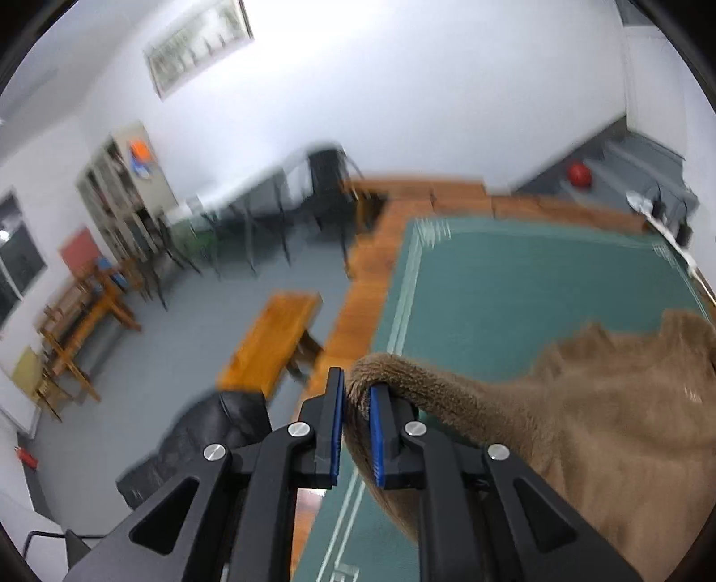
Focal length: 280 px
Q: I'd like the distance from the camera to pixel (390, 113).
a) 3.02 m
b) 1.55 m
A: b) 1.55 m
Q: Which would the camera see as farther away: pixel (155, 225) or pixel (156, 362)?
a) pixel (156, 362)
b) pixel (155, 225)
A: b) pixel (155, 225)
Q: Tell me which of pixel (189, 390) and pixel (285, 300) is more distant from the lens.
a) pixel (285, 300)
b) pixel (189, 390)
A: b) pixel (189, 390)
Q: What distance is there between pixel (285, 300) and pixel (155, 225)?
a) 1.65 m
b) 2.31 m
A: b) 2.31 m
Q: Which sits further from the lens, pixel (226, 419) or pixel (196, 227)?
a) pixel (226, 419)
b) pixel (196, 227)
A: b) pixel (196, 227)
